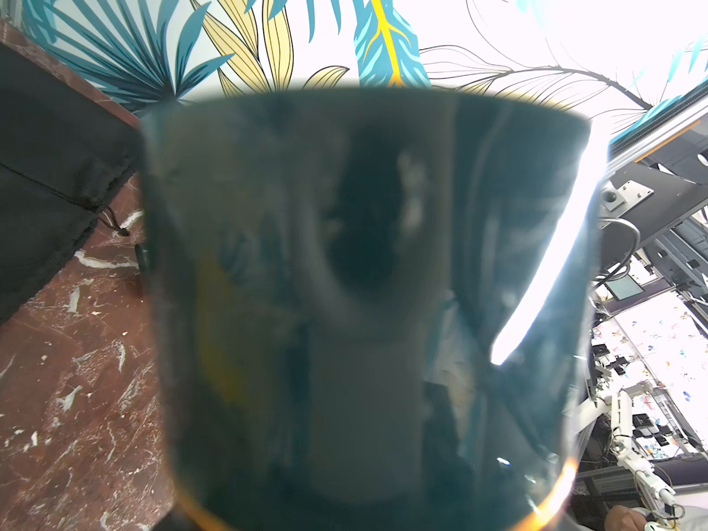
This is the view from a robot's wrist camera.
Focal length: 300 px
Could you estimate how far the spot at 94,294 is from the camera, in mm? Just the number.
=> 401
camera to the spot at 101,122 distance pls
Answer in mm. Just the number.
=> 507
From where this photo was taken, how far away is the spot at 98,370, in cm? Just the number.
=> 36.5
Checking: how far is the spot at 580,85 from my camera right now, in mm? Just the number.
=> 561
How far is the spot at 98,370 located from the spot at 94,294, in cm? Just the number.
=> 9.7
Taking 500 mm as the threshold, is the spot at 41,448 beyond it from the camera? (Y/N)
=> N
